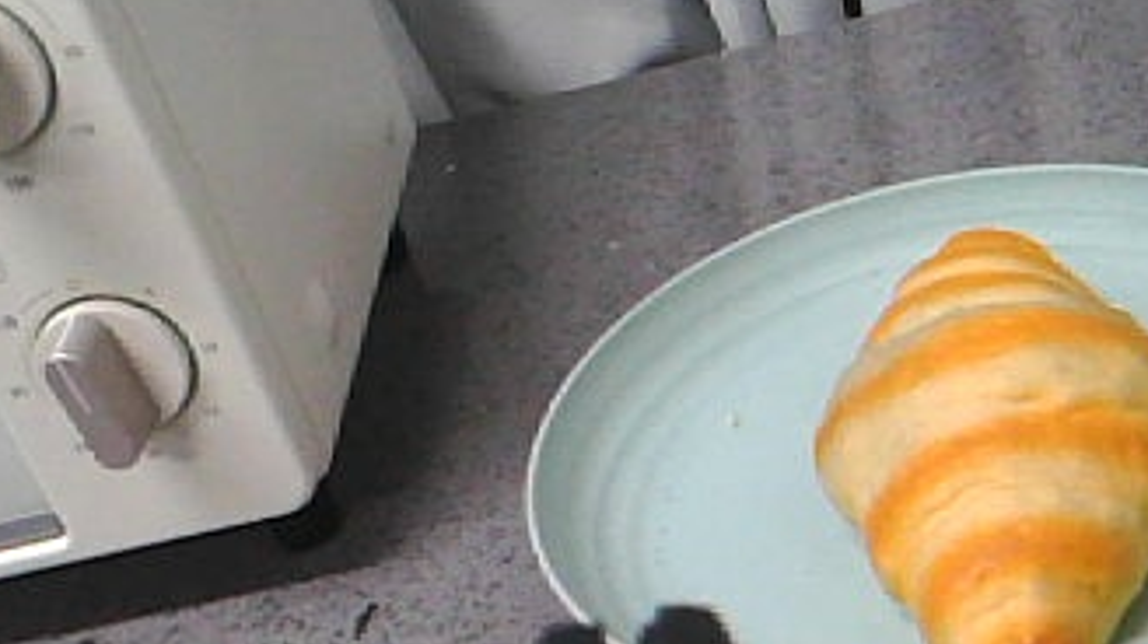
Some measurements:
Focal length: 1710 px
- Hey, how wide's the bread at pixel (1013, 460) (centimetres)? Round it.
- ~8 centimetres
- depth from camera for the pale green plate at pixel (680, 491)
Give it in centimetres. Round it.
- ~42 centimetres
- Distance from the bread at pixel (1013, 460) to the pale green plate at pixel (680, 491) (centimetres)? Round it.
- ~11 centimetres
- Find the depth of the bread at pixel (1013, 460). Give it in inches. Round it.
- ~13 inches
